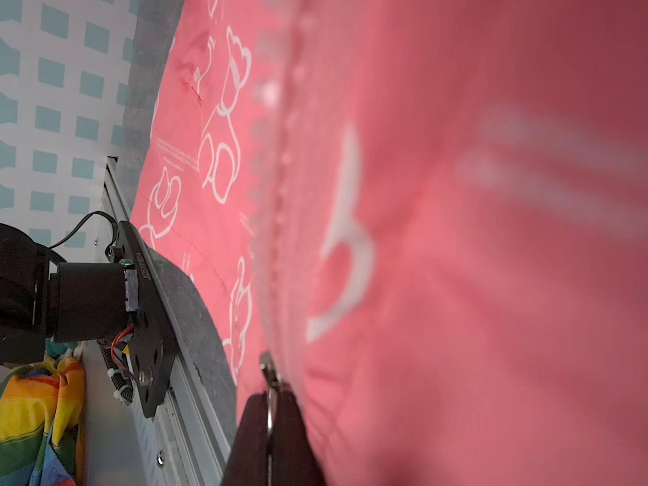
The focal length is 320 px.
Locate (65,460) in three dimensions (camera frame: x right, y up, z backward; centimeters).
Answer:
(-40.9, -32.3, -43.4)

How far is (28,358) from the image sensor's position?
0.194 meters

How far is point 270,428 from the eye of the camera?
7.7cm

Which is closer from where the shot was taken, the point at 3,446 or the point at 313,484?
the point at 313,484

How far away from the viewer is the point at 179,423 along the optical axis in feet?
0.640

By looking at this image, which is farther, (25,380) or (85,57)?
(25,380)

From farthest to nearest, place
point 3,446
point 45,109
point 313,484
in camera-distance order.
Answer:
point 3,446 > point 45,109 > point 313,484

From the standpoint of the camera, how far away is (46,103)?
38.1cm

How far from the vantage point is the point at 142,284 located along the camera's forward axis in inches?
9.53

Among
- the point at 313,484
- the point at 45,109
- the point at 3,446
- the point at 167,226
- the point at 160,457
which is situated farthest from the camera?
the point at 3,446

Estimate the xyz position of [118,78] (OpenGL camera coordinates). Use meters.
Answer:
(-0.311, 0.233, -0.426)

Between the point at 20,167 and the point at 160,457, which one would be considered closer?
the point at 160,457

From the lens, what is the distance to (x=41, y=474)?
450mm

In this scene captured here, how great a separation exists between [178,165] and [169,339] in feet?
0.367

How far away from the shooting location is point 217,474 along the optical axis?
6.14 inches

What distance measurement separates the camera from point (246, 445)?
7.1 cm

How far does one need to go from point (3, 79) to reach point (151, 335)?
413mm

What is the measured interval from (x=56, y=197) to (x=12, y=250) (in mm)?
320

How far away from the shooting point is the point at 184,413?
7.45 inches

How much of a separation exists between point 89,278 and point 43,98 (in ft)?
1.081

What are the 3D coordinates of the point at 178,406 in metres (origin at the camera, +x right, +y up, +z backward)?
(-0.099, -0.103, -0.200)

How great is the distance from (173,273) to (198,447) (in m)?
0.107

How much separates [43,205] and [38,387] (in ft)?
0.955
